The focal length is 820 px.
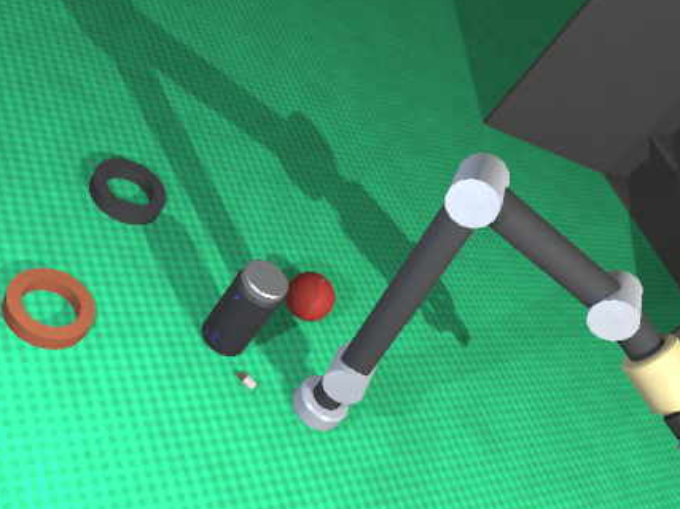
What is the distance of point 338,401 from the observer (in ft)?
3.708

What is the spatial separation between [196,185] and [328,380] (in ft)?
1.495

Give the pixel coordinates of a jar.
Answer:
(244, 307)

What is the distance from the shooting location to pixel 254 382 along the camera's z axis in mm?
1154

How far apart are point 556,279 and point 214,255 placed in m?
0.560

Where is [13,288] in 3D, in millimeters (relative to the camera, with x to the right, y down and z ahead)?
(-417, 43, 1030)

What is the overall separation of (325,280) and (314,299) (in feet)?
0.140

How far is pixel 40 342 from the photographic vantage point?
3.330ft

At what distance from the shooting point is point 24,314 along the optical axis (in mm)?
1014

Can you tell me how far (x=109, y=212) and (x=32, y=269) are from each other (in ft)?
0.628

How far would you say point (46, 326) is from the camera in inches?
40.13

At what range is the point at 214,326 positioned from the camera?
1.144 meters

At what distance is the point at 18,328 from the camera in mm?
1007

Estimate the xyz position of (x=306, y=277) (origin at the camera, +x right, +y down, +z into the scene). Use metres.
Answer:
(-0.052, 0.036, 1.274)

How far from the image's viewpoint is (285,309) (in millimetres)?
1304
